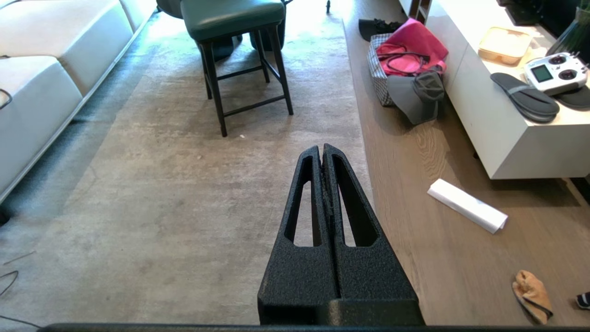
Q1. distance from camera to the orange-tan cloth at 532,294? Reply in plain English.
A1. 0.97 m from the camera.

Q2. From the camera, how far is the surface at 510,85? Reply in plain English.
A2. I'd say 1.08 m.

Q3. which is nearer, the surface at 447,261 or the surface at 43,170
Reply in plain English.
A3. Closer: the surface at 447,261

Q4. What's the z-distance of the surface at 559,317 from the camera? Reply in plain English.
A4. The camera is 0.96 m from the surface at 559,317.

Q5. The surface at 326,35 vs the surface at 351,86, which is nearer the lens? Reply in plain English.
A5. Looks like the surface at 351,86.

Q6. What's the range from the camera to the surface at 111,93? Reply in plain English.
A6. The camera is 1.93 m from the surface at 111,93.

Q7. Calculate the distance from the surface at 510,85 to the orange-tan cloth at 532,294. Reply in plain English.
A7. Somewhere around 0.72 m.

